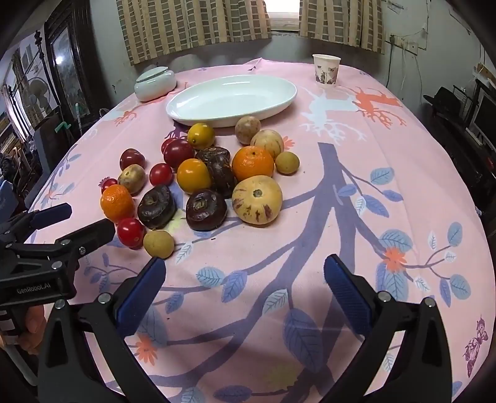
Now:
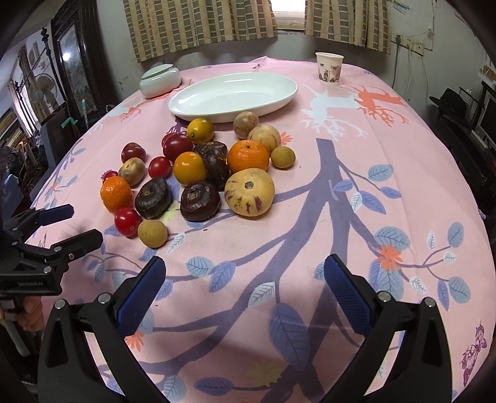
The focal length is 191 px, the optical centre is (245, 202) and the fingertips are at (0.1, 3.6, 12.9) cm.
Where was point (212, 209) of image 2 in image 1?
[220, 218]
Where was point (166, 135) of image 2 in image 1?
[166, 141]
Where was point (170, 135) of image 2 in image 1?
[171, 141]
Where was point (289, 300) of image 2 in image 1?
[301, 306]
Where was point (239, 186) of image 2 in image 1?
[248, 195]
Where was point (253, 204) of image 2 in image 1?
[262, 212]
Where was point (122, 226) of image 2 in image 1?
[126, 237]
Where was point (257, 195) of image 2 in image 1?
[266, 203]
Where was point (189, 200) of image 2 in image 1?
[195, 209]
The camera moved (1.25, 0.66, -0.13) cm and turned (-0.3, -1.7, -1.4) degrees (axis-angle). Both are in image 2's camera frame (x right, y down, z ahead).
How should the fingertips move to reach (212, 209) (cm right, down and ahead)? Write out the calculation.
In image 1: (220, 218)
Lens distortion: small
With the camera's turn undone = (220, 218) rotated by (0.3, 1.7, 1.4) degrees = (225, 216)
Shift in x = 225 - 212 = 13 px
Pixels from centre = 225 - 245 = -20 px
Depth = (focal length * move right - pixels from centre * move ahead) / shift = (191 * 1.25 - (-20) * (-0.13)) / 13 = (238.75 - 2.6) / 13 = 236.15 / 13 = 18.2 cm
Right of the camera = (x - centre x) * depth / focal length = (212 - 245) * 18.2 / 191 = -3.1 cm
Down from the camera = (y - centre y) * depth / focal length = (209 - 202) * 18.2 / 191 = 0.7 cm
From the fingertips = (right, down, depth) - fingertips = (-3.1, 0.7, 18.2) - (0.1, 3.6, 12.9) = (-3.2, -2.9, 5.3) cm
If I closed now, would that point be between the fingertips? no
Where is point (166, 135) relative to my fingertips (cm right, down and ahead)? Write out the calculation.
In image 1: (166, 141)
Lens distortion: too large to triangulate
Estimated depth ≈ 25.8 cm
Right of the camera ≈ -11.9 cm
Down from the camera ≈ -10.1 cm
From the fingertips = (right, down, depth) - fingertips = (-11.9, -10.1, 25.8) - (0.1, 3.6, 12.9) = (-12.0, -13.7, 12.9) cm
If I closed now, would that point be between the fingertips? no
